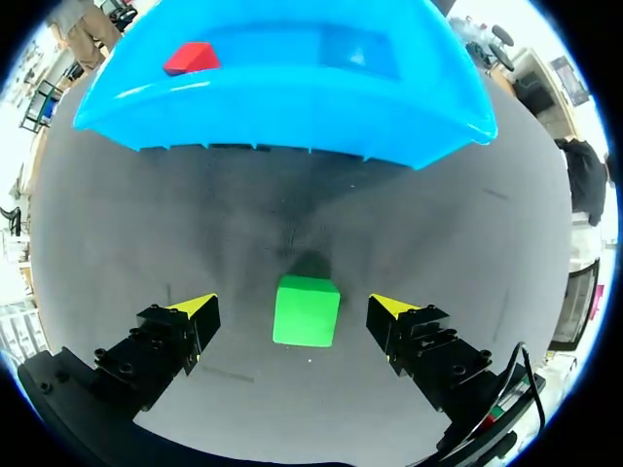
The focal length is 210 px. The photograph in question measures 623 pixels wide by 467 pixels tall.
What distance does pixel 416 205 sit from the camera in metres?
0.12

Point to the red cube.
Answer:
(192,58)

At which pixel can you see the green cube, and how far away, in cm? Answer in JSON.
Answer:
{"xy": [307, 309], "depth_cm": 9.0}

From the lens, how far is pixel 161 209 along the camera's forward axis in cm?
12.1

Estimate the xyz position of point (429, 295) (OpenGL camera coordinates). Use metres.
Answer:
(0.089, -0.048, -0.117)

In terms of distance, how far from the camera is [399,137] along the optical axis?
0.08m

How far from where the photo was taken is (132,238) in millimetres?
120

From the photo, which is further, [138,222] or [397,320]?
[138,222]

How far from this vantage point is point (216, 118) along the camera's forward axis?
82 mm

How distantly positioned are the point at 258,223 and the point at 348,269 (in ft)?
0.20

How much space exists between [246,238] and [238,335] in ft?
0.21

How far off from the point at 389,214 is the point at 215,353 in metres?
0.15

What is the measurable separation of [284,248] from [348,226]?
0.131ft

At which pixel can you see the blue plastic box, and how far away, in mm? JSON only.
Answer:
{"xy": [293, 108], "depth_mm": 73}

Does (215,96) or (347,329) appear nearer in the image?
(215,96)

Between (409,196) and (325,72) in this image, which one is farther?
(409,196)

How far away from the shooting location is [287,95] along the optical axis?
0.06 m

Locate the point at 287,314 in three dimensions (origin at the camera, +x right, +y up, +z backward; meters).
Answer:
(-0.006, -0.041, -0.089)

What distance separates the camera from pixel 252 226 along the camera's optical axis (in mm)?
120

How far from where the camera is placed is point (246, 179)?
12.1cm
